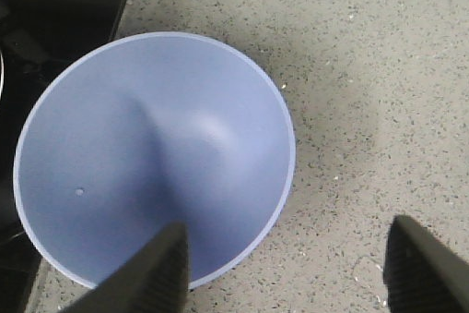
Operator: Is the light-blue bowl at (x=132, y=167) on the left or right of the gripper as seen in the photo?
a. right b. left
Robot: b.
Operator: What advance is still needed to bring the fingertips level with the light-blue bowl?
a. 180 millimeters b. 100 millimeters
Robot: a.
